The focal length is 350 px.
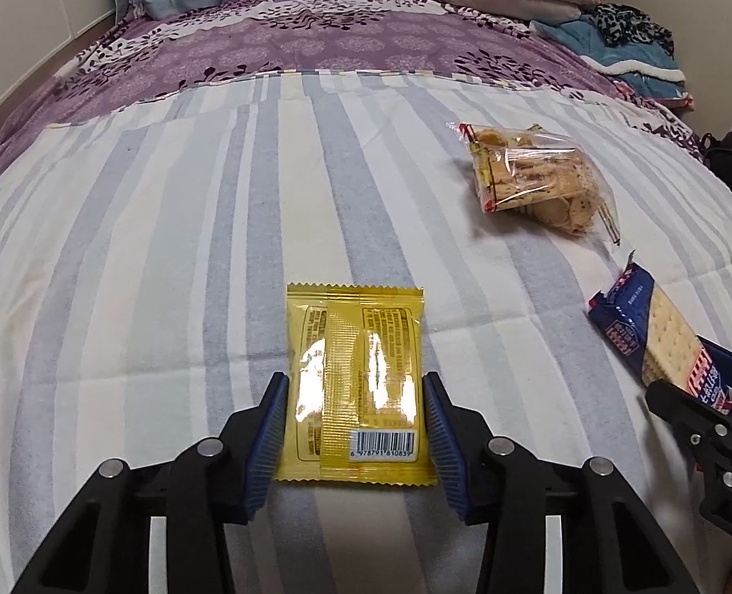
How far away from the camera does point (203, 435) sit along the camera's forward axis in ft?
0.384

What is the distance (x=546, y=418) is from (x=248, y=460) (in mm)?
118

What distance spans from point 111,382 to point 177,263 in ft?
0.232

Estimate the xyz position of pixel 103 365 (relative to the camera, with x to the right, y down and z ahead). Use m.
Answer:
(-0.123, 0.033, 0.127)

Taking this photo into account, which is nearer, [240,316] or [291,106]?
[240,316]

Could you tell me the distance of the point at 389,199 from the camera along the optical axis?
192 mm

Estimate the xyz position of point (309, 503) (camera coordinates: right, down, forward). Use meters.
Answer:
(-0.020, 0.074, 0.107)

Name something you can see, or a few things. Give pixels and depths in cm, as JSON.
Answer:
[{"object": "striped bedsheet", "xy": [131, 263], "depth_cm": 16.1}]

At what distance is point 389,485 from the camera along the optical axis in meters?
0.112

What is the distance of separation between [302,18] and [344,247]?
0.828m

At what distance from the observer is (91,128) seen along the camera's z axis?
0.357 metres

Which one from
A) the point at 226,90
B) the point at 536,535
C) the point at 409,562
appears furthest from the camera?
the point at 226,90

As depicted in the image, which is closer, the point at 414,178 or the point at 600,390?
the point at 600,390

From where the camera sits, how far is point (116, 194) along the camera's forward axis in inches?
7.77

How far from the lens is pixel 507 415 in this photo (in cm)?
12.7

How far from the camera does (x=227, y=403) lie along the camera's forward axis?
125 mm

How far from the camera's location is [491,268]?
0.166 meters

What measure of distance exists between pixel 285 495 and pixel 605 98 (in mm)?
923
